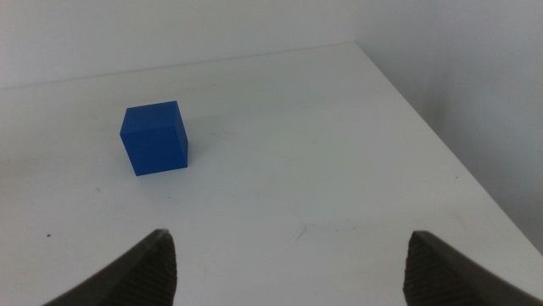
- what sideways move puts the gripper in line with the blue cube (centimeters)?
= left 11.8
- Forward distance along the approach axis, fingertips to the blue cube (centimeters)? Number only.
= 24.3
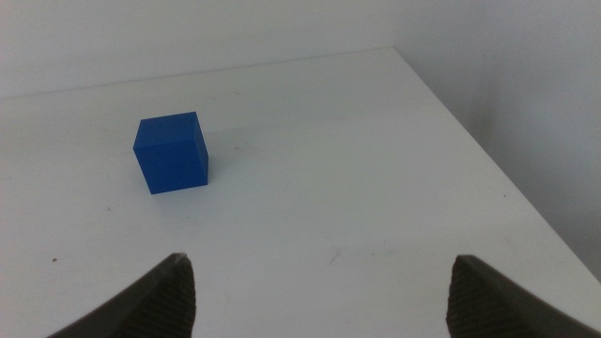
- what sideways move puts the gripper in line with the blue cube (centimeters)?
= left 11.6
- Forward distance along the approach axis, fingertips to the blue cube (centimeters)? Number only.
= 24.3
